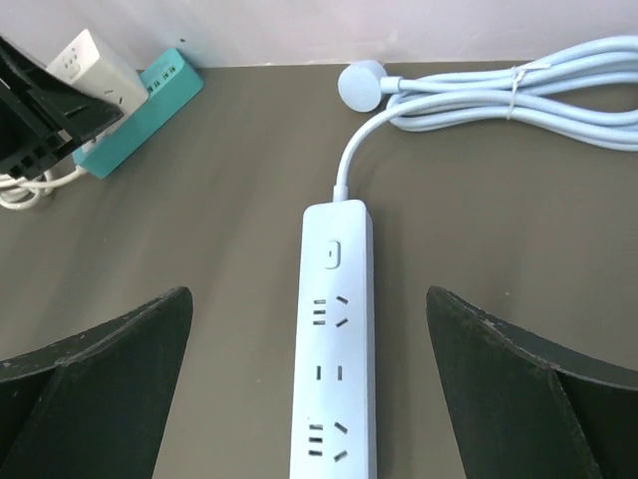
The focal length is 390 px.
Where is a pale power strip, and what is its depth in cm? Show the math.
Pixel: (334, 339)
Edges: (296, 339), (374, 339)
Apparent span = 374 - 296 = 78 px
Real span: about 4.6 cm
Distance = focal length * real span / apparent span = 390 * 4.6 / 78 = 23.0 cm
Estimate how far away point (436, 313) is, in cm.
13.9
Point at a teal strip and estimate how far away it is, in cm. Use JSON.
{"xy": [140, 115], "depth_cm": 39.8}
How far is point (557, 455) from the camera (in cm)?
7.0
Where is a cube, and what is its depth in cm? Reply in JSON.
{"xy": [90, 64], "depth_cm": 34.3}
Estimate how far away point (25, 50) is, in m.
0.55
